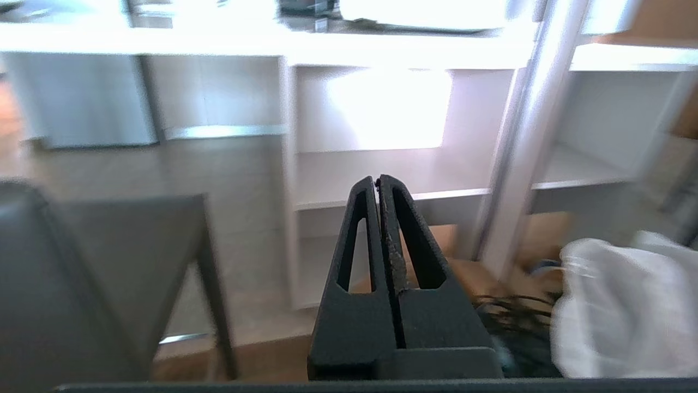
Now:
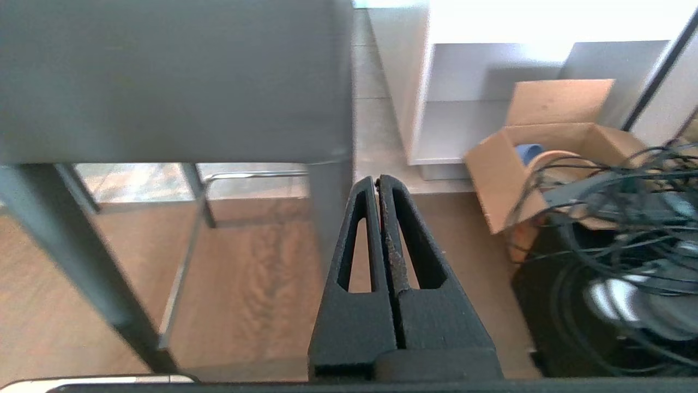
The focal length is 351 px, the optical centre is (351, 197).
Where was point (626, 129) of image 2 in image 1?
[475, 259]
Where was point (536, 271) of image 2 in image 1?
out of view
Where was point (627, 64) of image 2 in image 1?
[467, 206]
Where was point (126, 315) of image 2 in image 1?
out of view
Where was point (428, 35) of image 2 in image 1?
[288, 203]
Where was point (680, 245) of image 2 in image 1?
out of view
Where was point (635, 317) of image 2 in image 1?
out of view
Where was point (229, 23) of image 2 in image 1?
out of view
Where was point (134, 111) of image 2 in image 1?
out of view
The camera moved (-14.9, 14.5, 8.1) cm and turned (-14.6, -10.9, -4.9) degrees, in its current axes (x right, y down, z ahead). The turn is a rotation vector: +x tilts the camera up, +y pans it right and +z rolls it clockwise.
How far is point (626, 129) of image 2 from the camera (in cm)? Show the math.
Match in image 1: (475, 259)
Lens distortion: small
Corrected for the turn = (475, 259) rotated by (14.6, 10.9, 4.9) degrees = (551, 184)
Parallax in x = 551 − 626 = -75 px
Pixels from centre = 551 − 351 = 200 px
Depth = (focal length × move right − pixels from centre × move ahead) / parallax = (351 × (-14.9) − 200 × 8.1) / (-75) = (-5229.9 − 1620) / (-75) = -6849.9 / (-75) = 91.3 cm
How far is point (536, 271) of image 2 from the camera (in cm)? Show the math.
Match in image 1: out of view, so can't triangulate
Depth ≈ 72.7 cm
